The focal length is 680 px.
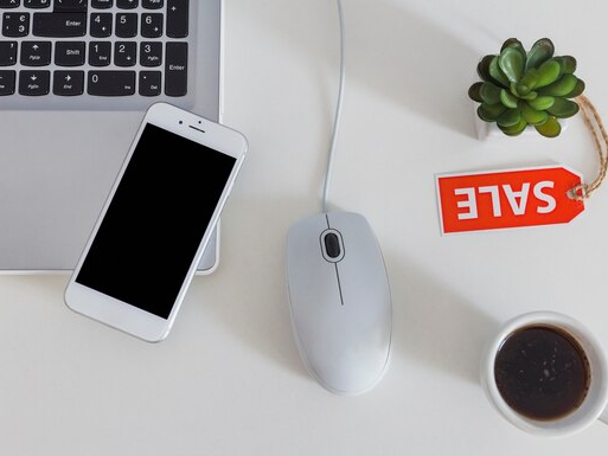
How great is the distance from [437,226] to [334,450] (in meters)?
0.21

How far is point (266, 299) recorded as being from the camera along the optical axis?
0.58m

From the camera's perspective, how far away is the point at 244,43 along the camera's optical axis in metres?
0.62

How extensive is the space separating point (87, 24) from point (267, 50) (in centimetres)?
15

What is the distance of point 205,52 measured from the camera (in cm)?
58

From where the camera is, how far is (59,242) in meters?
0.56

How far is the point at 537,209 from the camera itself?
586 mm

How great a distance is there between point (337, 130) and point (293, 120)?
4 cm

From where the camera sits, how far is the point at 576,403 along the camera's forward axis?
511 millimetres

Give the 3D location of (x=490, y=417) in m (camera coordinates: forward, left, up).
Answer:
(0.57, -0.15, -0.16)

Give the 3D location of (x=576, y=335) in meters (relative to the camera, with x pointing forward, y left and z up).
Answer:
(0.51, -0.21, -0.08)

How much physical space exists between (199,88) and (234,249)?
139mm

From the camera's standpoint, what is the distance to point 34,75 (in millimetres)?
569

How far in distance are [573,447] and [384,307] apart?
0.65ft

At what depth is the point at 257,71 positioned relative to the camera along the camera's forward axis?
612 mm

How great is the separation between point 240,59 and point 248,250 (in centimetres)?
17

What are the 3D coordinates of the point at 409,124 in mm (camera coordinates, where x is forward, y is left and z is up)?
(602, -93, 91)

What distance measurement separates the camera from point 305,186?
59 cm
